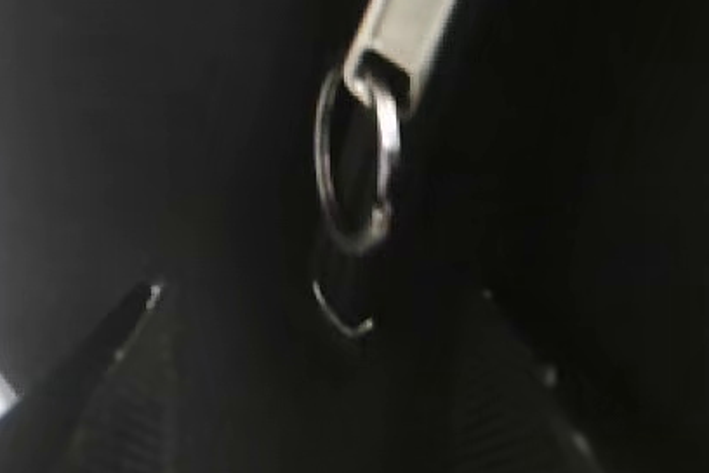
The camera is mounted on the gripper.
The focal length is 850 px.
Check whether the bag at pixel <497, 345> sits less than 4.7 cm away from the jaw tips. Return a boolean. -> true
